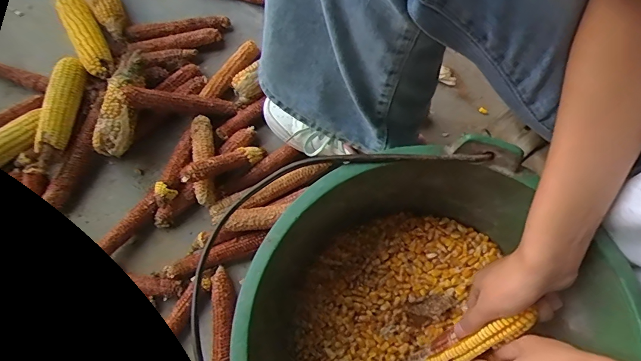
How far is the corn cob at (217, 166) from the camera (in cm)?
55.6
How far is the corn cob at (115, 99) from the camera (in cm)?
60.0
